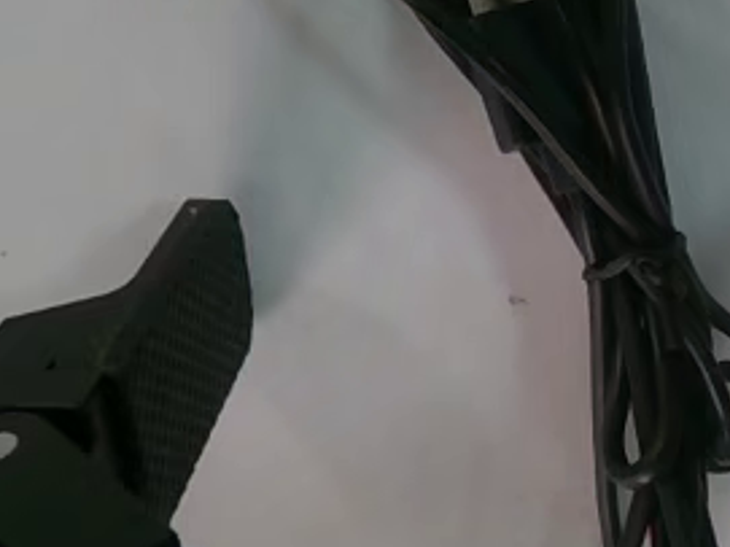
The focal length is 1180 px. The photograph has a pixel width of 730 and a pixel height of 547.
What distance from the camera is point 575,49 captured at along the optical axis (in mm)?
147

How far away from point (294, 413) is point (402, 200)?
0.103ft

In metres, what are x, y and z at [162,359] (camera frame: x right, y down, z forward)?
(-0.020, 0.008, 0.123)

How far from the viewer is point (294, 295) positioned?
0.522 feet

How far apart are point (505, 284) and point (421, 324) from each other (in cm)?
1.3

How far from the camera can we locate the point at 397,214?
0.161 metres

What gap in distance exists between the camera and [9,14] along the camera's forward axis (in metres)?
0.149

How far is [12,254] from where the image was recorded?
0.151m

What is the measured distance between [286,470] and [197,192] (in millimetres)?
38

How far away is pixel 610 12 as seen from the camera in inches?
5.85

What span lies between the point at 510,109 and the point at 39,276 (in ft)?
0.203

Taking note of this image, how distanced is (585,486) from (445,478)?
2.1cm

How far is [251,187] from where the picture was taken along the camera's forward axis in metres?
0.157

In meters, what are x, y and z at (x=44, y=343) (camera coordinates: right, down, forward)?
(-0.030, 0.006, 0.118)

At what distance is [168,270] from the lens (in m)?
0.129

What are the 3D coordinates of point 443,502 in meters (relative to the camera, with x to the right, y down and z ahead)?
(0.011, 0.031, 0.166)

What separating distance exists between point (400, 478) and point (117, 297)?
2.19 inches

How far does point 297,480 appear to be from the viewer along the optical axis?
0.161 m
